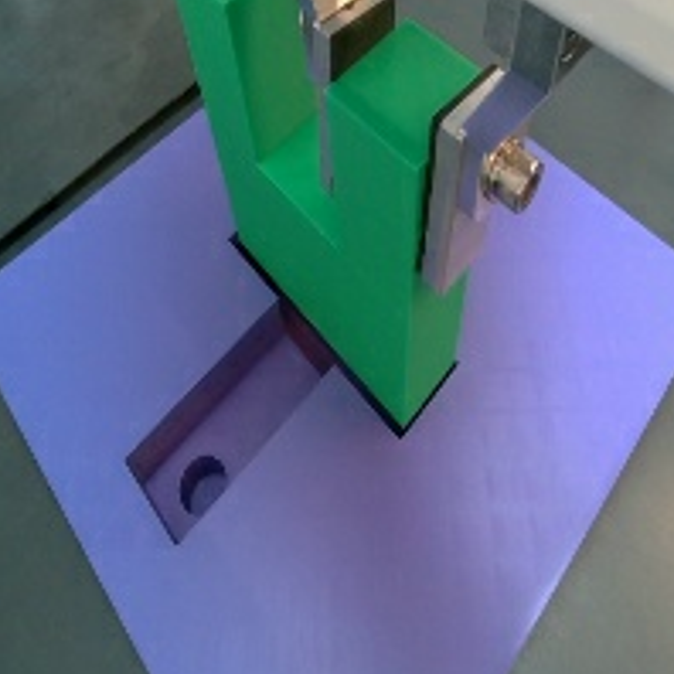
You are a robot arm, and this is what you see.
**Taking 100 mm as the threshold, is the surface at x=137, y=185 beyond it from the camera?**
Yes.

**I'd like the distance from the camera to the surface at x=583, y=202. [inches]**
Approx. 9.2 in.

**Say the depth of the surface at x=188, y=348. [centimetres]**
Approx. 21.8 cm.

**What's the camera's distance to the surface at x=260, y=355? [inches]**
Approx. 9.2 in.

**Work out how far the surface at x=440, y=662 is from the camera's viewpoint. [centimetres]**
Approx. 16.6 cm.

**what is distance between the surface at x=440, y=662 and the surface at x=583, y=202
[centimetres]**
Approx. 16.1 cm.

